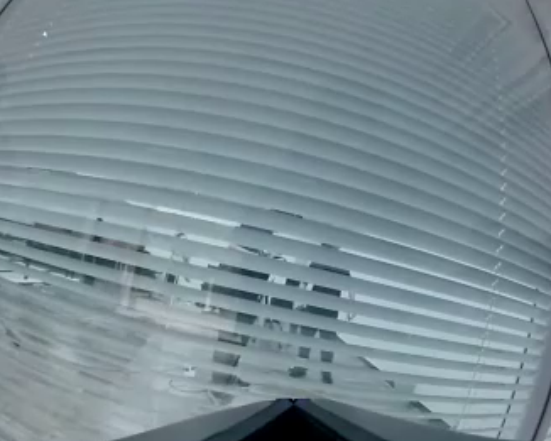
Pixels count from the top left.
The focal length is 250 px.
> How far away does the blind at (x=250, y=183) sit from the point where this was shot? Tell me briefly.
The distance from the camera to the blind at (x=250, y=183) is 25.5 centimeters.
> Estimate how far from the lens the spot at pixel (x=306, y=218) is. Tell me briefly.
Along the camera's viewing axis, the spot at pixel (x=306, y=218) is 25.1 centimeters out.
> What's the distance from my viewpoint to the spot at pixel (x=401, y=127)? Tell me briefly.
The camera is separated from the spot at pixel (x=401, y=127) by 28.1 centimeters.
